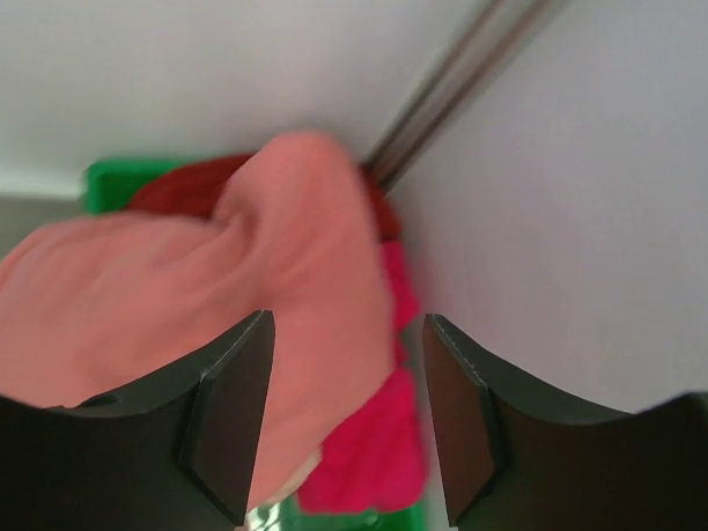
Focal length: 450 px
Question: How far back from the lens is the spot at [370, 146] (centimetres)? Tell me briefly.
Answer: From the viewpoint of this photo, the spot at [370, 146] is 42.4cm away.

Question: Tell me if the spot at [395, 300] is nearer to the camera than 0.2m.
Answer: No.

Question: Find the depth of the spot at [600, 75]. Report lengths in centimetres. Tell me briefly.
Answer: The camera is separated from the spot at [600, 75] by 23.1cm.

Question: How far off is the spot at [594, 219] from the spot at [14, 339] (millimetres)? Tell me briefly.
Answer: The Euclidean distance from the spot at [14, 339] to the spot at [594, 219] measures 335mm.

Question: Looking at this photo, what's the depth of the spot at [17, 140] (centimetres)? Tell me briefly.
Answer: The distance from the camera to the spot at [17, 140] is 35.0cm.

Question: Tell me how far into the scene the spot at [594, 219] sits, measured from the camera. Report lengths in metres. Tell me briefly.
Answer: From where the picture was taken, the spot at [594, 219] is about 0.236m away.

